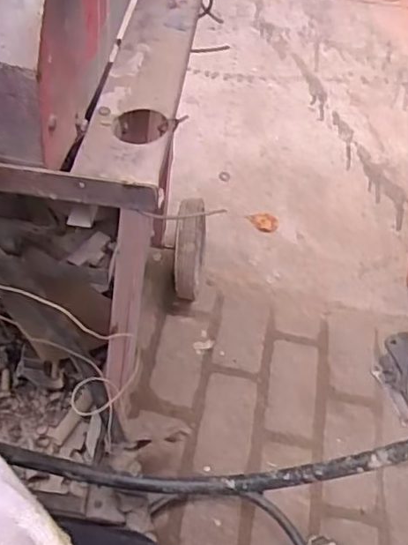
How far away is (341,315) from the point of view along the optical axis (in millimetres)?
1185

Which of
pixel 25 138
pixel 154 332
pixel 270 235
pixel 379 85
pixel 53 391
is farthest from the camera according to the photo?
pixel 379 85

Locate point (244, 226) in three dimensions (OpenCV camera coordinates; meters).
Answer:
(0.084, -0.097, 1.273)

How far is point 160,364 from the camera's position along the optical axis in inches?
42.31

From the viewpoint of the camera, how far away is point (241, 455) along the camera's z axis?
3.206 ft

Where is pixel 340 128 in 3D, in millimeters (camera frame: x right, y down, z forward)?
(316, -334, 1408)

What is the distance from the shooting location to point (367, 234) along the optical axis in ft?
4.207

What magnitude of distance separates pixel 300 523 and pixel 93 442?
337 mm

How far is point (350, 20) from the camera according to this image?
159.9 centimetres

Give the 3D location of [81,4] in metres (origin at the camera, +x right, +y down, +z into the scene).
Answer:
(-0.098, -0.215, 0.479)

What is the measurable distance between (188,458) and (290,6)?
1218 mm

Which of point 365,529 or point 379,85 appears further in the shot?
point 379,85

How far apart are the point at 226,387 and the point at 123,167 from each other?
624 millimetres

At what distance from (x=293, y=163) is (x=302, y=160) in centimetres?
3.0

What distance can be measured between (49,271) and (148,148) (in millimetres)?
228

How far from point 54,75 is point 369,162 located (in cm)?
106.2

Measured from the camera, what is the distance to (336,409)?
1056 millimetres

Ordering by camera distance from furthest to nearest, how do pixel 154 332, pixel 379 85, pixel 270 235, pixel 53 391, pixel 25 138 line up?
pixel 379 85 → pixel 270 235 → pixel 154 332 → pixel 53 391 → pixel 25 138

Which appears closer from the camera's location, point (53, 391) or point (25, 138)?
point (25, 138)

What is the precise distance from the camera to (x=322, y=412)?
1021 mm

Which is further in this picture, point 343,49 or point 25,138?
point 343,49

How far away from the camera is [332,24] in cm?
159.1

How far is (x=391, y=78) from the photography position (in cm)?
151.9
